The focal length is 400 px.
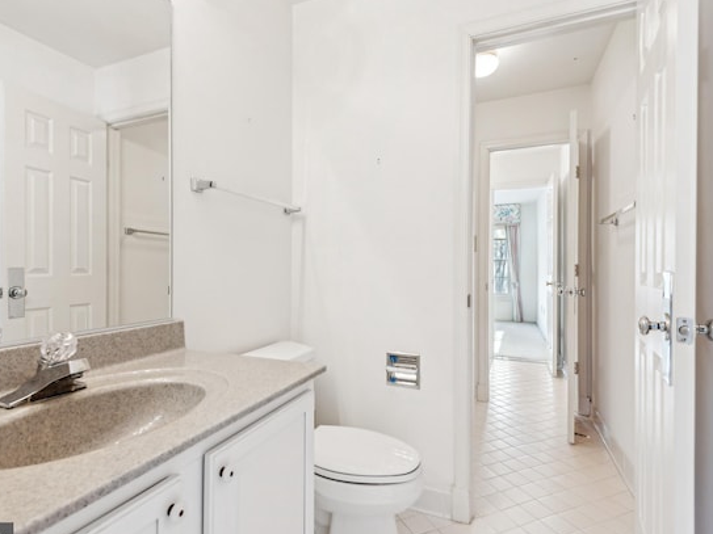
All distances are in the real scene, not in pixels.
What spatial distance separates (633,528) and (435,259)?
1420mm

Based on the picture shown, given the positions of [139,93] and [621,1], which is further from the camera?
[621,1]

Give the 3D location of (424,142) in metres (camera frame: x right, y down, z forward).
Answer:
(0.31, -0.56, 1.82)

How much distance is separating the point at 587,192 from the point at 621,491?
1.98 m

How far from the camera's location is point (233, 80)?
66.0 inches

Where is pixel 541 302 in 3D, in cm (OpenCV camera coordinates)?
(311, 60, 685)

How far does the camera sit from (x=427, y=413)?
1799 millimetres

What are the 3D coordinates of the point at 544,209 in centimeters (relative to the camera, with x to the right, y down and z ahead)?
(292, -90, 635)

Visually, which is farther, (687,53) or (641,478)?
(641,478)

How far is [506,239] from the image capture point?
26.6 ft

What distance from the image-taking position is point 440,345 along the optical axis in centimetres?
179

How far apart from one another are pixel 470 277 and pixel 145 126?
142cm

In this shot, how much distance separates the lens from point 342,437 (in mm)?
1582

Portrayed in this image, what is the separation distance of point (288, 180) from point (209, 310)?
83cm

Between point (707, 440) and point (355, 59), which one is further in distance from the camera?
point (355, 59)

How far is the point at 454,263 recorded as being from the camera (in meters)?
1.77

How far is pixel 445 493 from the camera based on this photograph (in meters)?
1.76

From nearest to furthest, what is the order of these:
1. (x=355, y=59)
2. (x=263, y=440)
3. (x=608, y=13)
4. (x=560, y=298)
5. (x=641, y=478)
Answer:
(x=263, y=440), (x=641, y=478), (x=608, y=13), (x=355, y=59), (x=560, y=298)

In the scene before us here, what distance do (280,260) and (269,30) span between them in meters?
1.10

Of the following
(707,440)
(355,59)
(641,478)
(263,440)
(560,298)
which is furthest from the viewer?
(560,298)

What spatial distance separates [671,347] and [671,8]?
0.81m

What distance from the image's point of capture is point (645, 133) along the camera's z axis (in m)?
1.33

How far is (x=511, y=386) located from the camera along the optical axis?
12.2 ft
